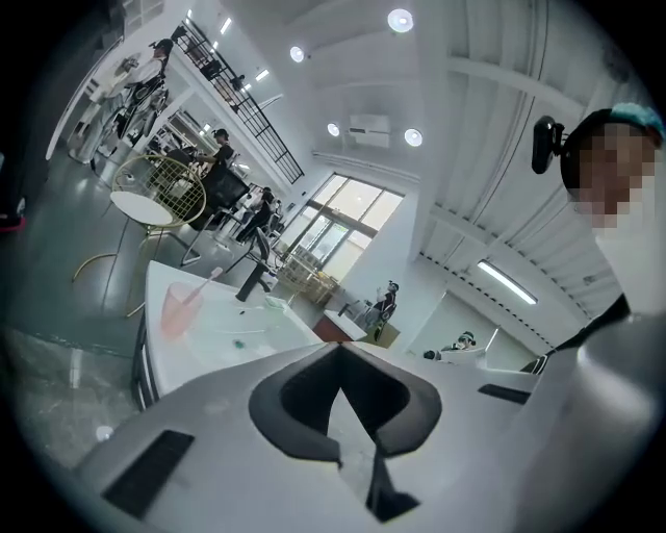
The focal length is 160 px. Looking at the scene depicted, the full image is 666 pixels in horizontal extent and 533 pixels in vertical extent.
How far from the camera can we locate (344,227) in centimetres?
476.2

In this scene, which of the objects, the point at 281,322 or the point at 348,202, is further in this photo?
the point at 348,202

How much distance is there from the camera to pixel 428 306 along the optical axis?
322.1 centimetres

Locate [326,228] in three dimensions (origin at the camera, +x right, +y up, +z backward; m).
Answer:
(-0.286, 1.215, -4.981)

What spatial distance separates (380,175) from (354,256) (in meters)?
2.91

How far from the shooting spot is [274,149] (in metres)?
4.39

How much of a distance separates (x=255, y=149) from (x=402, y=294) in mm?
5887

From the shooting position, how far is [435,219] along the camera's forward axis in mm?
2042

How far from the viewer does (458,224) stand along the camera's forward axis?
1834mm

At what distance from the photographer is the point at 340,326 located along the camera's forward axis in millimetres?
1395

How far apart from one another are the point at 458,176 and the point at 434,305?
277.7 cm

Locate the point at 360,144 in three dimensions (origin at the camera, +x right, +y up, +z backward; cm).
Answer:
(85.5, 410.2, -447.0)

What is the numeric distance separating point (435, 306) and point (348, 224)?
130.54 inches

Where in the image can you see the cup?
(179, 309)

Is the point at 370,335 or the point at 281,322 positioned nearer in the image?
the point at 281,322

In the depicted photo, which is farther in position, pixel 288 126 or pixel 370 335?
pixel 288 126

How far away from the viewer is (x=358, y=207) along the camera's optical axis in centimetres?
484.0

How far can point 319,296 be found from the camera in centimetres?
368.3
